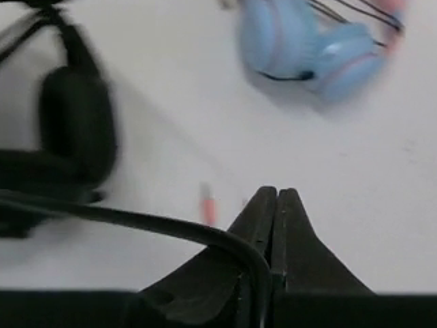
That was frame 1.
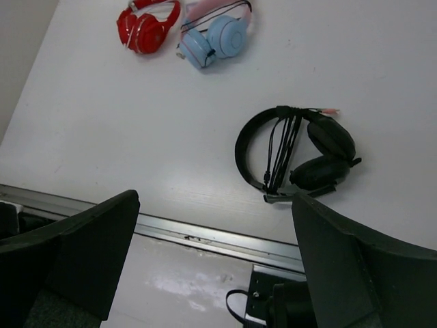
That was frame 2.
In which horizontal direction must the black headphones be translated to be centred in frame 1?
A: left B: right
B

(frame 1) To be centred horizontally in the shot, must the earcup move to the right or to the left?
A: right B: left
A

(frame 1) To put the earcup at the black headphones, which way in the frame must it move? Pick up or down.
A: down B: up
A

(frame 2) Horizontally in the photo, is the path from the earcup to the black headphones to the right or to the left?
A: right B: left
A

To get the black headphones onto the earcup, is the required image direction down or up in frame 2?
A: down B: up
B

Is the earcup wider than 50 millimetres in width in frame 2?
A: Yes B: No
A

